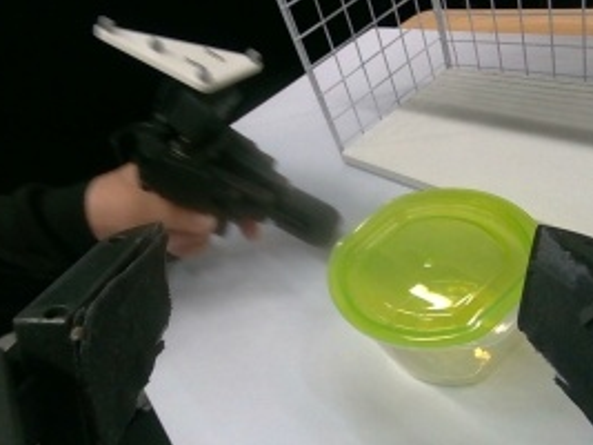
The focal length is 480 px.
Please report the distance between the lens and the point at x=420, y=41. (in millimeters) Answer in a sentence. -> Looking through the camera, the point at x=420, y=41 is about 595 mm away.
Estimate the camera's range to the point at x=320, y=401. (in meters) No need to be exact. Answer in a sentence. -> From where the picture was taken, the point at x=320, y=401 is about 0.27 m away.
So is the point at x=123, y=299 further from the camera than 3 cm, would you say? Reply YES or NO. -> YES
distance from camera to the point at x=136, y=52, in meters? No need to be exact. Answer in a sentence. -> From the lens, the point at x=136, y=52 is about 0.27 m away.
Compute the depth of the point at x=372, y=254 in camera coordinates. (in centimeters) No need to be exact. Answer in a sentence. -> The distance from the camera to the point at x=372, y=254 is 26 cm.
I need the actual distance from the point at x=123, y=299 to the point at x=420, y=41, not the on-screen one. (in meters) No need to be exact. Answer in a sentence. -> The Euclidean distance from the point at x=123, y=299 to the point at x=420, y=41 measures 0.60 m.
